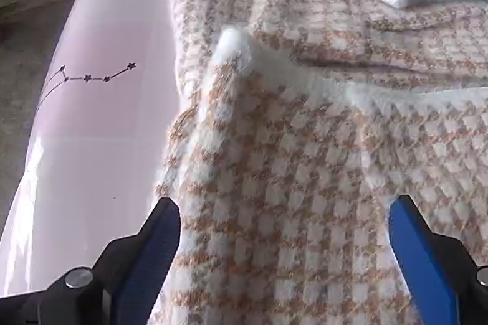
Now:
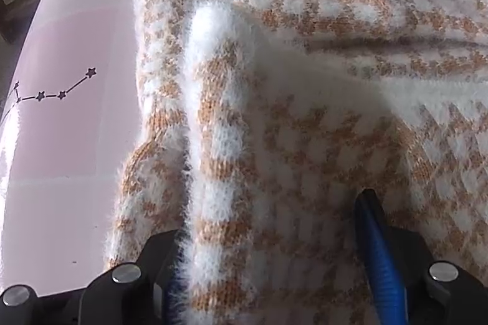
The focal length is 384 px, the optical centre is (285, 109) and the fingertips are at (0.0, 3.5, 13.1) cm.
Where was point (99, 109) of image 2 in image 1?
[139, 92]
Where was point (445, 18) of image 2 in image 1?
[392, 51]
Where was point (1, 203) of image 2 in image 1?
[47, 154]
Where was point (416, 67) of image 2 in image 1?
[370, 80]
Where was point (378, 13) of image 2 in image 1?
[347, 44]
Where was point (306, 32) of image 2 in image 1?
[298, 52]
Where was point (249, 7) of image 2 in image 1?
[261, 32]
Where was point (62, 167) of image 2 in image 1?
[107, 129]
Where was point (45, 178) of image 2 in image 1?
[92, 136]
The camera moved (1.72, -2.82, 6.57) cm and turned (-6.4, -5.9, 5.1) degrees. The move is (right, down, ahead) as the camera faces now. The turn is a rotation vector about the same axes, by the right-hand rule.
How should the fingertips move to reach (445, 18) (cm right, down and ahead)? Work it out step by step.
Match in image 1: (392, 51)
Lens distortion: too large to triangulate
Estimated depth: about 13.9 cm
Right of the camera: about 6.3 cm
Down from the camera: about -3.6 cm
Offset = (right, down, depth) - fingertips = (6.3, -3.6, 13.9) - (0.0, 3.5, 13.1) = (6.3, -7.1, 0.8) cm
Is that point where the fingertips would close? no
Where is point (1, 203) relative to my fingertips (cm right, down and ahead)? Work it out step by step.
Match in image 1: (47, 154)
Lens distortion: too large to triangulate
Estimated depth: about 13.9 cm
Right of the camera: about -13.3 cm
Down from the camera: about 4.4 cm
Offset = (right, down, depth) - fingertips = (-13.3, 4.4, 13.9) - (0.0, 3.5, 13.1) = (-13.3, 0.9, 0.8) cm
Is that point where the fingertips would close? no
